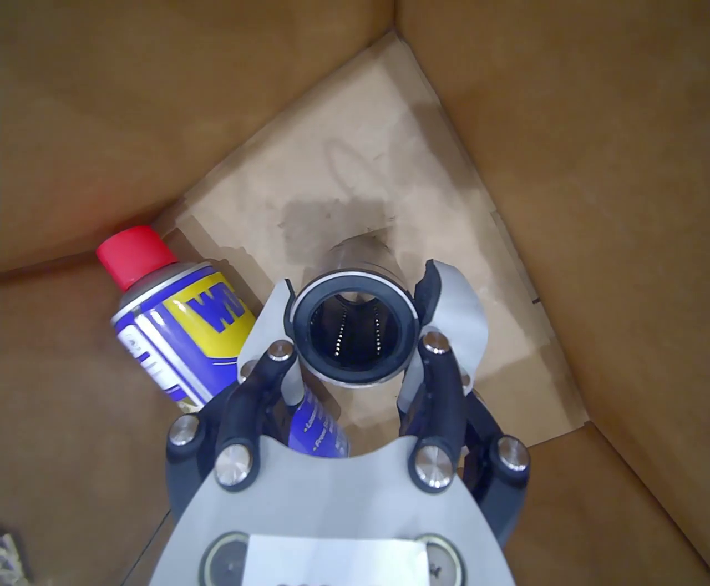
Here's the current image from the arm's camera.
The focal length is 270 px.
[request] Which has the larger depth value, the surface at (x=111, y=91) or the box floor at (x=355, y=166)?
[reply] The box floor at (x=355, y=166).
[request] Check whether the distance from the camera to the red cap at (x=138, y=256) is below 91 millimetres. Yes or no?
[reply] No.
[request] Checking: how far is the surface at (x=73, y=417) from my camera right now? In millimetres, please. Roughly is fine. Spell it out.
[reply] One hundred fourteen millimetres.
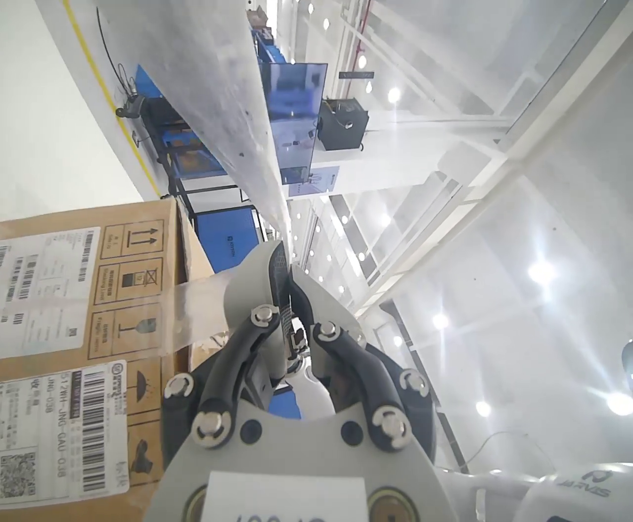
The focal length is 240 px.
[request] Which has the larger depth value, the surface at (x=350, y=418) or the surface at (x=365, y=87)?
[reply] The surface at (x=365, y=87).
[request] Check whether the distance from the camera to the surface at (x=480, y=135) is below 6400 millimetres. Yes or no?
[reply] Yes.
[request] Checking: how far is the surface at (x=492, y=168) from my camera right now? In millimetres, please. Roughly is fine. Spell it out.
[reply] Three thousand seven hundred twenty-one millimetres.
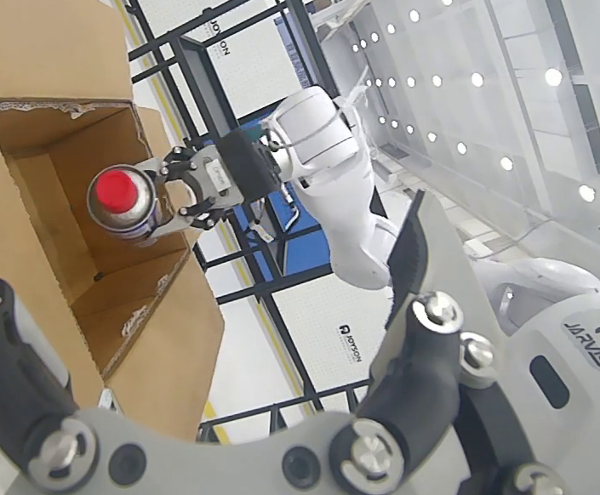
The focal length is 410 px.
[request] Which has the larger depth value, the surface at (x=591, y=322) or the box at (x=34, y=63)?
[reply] The surface at (x=591, y=322).
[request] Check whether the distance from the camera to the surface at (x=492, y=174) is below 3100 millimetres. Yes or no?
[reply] No.
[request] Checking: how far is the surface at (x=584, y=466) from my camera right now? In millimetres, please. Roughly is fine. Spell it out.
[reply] Four hundred ten millimetres.
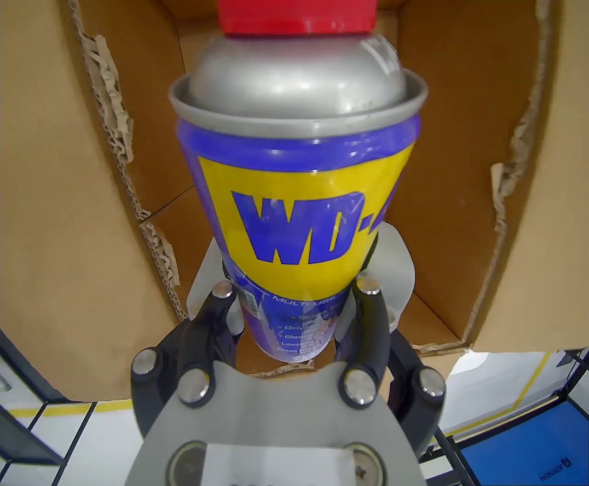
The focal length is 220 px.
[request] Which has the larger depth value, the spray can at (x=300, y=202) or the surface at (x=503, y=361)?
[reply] The surface at (x=503, y=361).
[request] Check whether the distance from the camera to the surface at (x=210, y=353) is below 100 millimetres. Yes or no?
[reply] Yes.
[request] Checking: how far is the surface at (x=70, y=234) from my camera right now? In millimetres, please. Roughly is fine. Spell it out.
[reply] One hundred nine millimetres.
